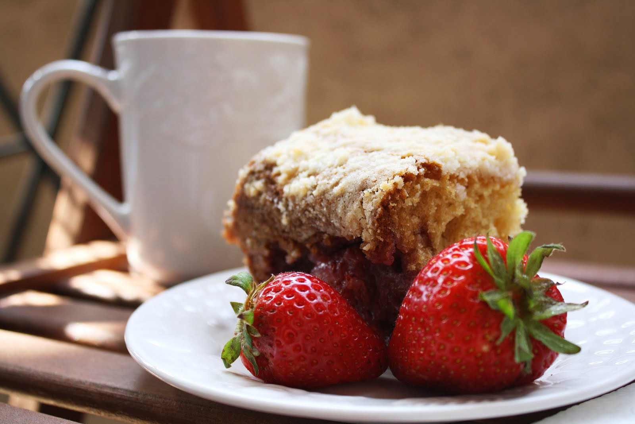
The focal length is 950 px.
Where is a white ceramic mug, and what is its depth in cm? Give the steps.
Pixel: (180, 134)
Edges: (117, 233), (246, 32)
Apparent span = √((246 − 117)² + (233 − 32)²) = 239 px
Actual span ≈ 9.6 cm
Distance from the camera = focal length × actual span / apparent span = 950 × 9.6 / 239 = 38.2 cm
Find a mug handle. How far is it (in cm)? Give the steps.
Pixel: (51, 149)
Edges: (51, 62), (120, 239)
Apparent span = √((120 − 51)² + (239 − 62)²) = 190 px
Actual span ≈ 7.8 cm
Distance from the camera = focal length × actual span / apparent span = 950 × 7.8 / 190 = 39.0 cm
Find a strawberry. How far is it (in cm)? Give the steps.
Pixel: (479, 319)
Edges: (390, 365), (563, 248)
Apparent span = √((563 − 390)² + (365 − 248)²) = 209 px
Actual span ≈ 5.3 cm
Distance from the camera = focal length × actual span / apparent span = 950 × 5.3 / 209 = 24.1 cm
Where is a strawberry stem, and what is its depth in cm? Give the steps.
Pixel: (523, 296)
Edges: (489, 236), (530, 371)
Apparent span = √((530 − 489)² + (371 − 236)²) = 141 px
Actual span ≈ 3.5 cm
Distance from the camera = focal length × actual span / apparent span = 950 × 3.5 / 141 = 23.6 cm
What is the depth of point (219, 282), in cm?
33.9
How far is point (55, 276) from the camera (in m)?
0.382
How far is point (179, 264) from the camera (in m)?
0.392
